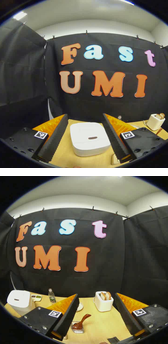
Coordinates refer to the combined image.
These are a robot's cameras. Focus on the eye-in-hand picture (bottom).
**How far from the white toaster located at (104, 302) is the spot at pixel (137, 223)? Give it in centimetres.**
105.0 cm.

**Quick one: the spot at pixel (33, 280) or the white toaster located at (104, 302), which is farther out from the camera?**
The spot at pixel (33, 280).

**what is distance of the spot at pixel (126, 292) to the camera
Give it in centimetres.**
70.3 cm.

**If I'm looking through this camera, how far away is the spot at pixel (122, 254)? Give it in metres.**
0.852 m.

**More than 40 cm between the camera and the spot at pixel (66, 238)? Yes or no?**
Yes.

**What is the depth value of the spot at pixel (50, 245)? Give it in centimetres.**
78.4 cm.

